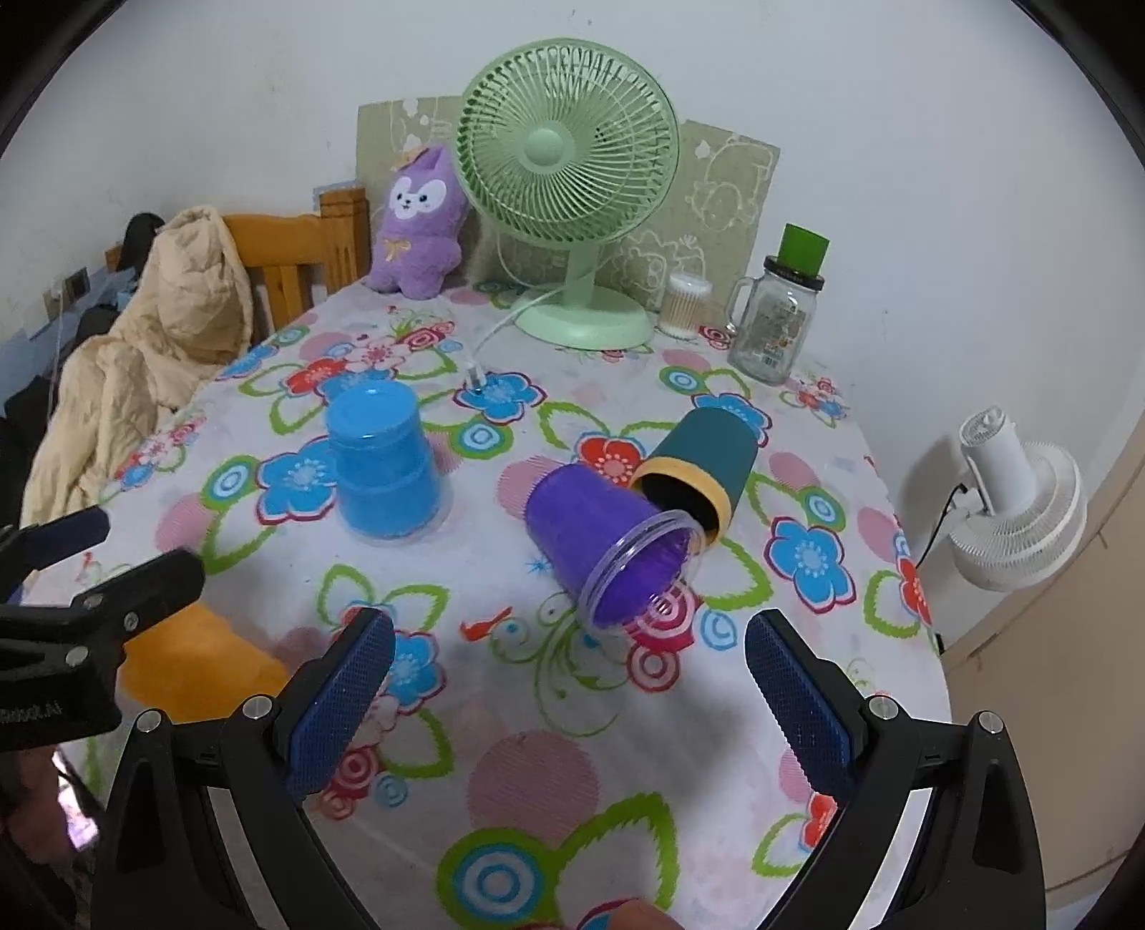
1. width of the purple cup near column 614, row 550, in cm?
5.8cm.
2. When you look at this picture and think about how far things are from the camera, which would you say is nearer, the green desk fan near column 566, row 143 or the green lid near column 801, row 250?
The green desk fan.
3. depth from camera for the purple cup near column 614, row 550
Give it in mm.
188mm.
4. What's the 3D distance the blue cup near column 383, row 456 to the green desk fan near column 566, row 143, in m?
0.292m.
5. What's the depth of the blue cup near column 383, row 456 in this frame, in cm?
21.2cm.
